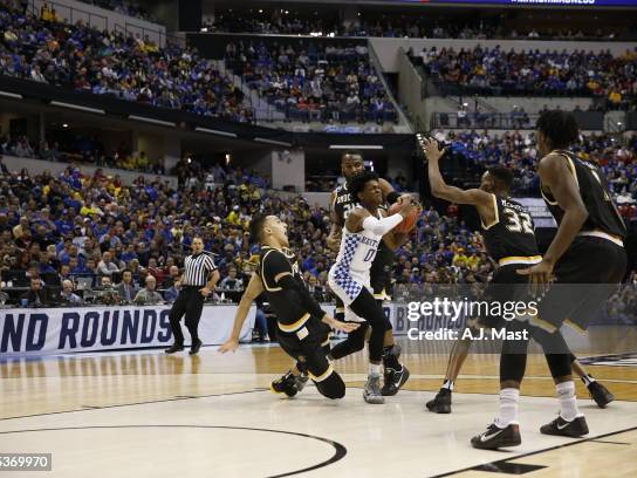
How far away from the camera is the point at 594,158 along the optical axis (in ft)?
125

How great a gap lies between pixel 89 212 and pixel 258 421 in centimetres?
1758

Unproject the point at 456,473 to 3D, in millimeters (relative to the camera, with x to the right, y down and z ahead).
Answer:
(763, 1301, 4901)

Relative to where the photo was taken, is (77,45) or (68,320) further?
(77,45)

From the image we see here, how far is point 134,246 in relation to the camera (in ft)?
70.7

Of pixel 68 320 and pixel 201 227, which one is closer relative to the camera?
pixel 68 320

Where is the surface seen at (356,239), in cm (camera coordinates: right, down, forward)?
(37, 1, 853)

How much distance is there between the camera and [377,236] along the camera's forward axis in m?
8.30

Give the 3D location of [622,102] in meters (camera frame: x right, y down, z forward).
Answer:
(14.52, -6.52, 42.17)

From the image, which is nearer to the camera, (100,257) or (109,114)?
(100,257)

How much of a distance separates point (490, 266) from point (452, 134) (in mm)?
13064

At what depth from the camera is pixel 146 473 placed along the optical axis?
505 cm

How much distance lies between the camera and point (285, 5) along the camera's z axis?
46899 millimetres

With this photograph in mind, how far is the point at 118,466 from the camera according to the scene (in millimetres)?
5272

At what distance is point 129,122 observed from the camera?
33431 mm

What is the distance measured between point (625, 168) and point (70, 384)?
104 ft

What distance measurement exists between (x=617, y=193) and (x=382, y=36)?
16.4 metres

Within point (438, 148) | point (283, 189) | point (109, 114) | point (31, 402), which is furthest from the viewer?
point (283, 189)

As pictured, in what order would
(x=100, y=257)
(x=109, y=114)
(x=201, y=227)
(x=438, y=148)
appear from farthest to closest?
(x=109, y=114)
(x=201, y=227)
(x=100, y=257)
(x=438, y=148)

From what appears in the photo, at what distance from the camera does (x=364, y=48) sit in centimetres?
4538

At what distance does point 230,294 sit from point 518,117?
24.0 metres

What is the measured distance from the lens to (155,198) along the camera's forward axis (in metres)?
28.2

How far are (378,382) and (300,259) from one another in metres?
17.7
